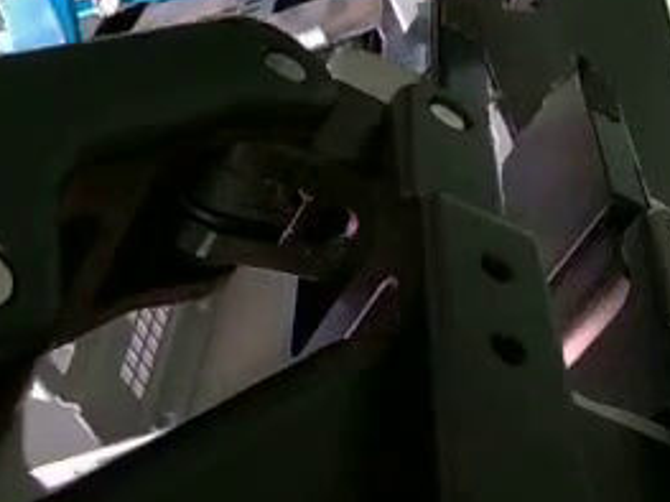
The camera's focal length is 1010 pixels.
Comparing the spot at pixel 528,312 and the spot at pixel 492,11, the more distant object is the spot at pixel 492,11.
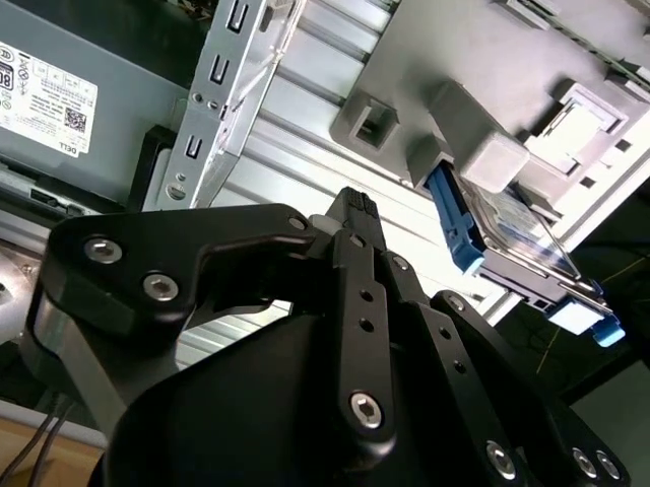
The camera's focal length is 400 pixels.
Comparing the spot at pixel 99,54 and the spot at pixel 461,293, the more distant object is the spot at pixel 461,293.
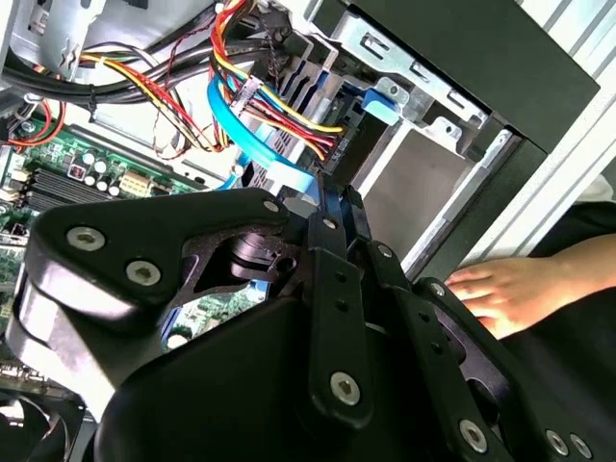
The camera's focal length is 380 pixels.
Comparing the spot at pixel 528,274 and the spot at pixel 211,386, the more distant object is the spot at pixel 528,274.
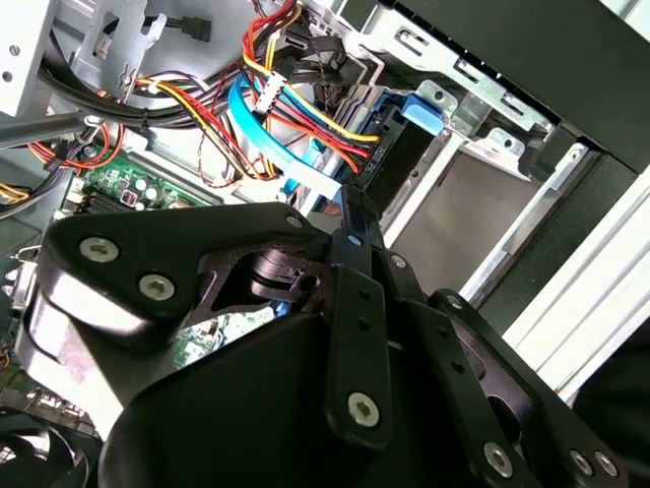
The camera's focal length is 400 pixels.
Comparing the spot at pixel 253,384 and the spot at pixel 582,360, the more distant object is the spot at pixel 582,360.
